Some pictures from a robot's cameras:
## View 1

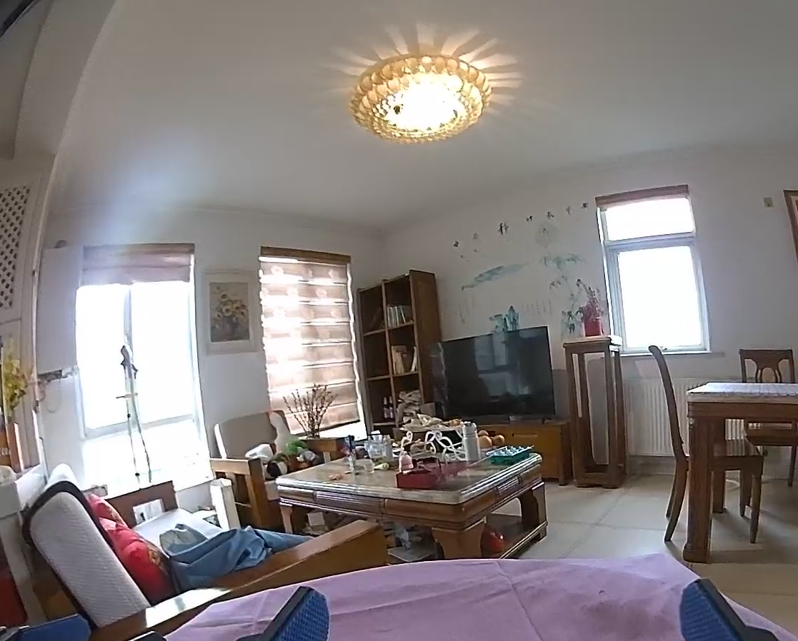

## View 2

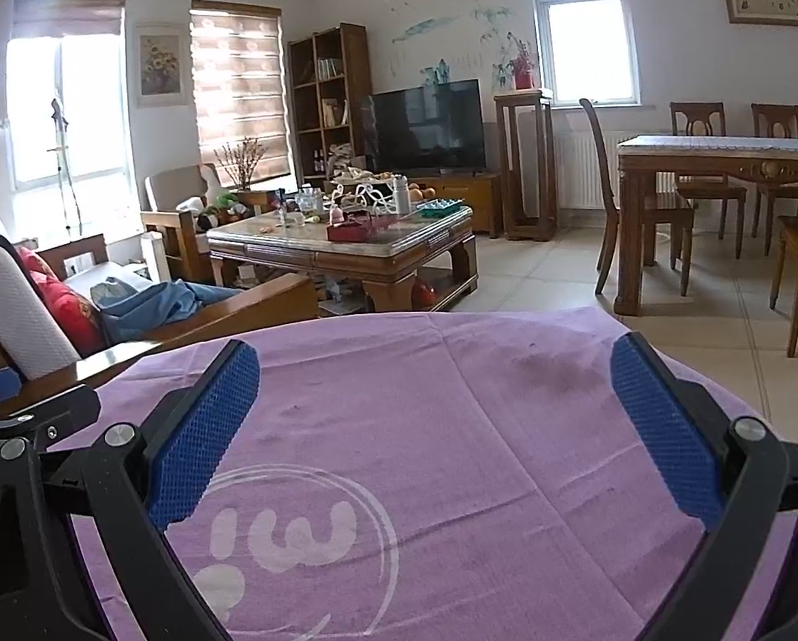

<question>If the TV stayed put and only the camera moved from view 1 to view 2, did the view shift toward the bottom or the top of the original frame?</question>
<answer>the bottom</answer>
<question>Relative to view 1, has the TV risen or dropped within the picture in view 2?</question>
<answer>risen</answer>
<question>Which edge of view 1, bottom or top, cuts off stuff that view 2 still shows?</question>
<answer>bottom</answer>
